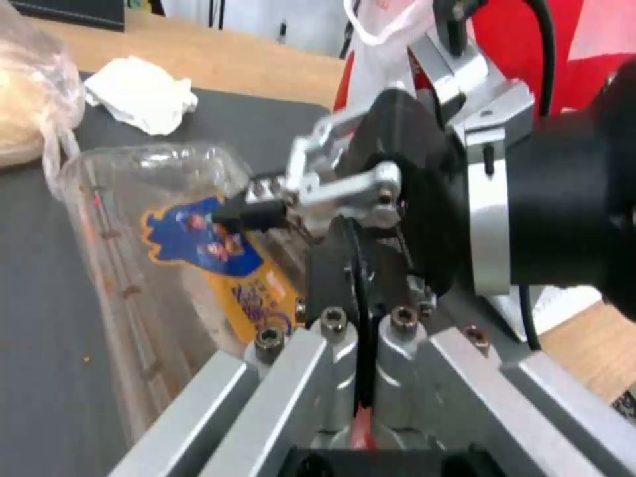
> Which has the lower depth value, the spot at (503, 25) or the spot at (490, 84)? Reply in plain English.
Looks like the spot at (490, 84).
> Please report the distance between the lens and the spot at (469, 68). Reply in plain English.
I'd say 139 mm.
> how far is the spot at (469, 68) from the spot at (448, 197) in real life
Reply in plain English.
Approximately 52 mm.
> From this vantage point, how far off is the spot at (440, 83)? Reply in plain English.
Approximately 143 mm.
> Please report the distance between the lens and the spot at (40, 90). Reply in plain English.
205 mm, roughly.
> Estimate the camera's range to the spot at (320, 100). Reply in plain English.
Approximately 503 mm.
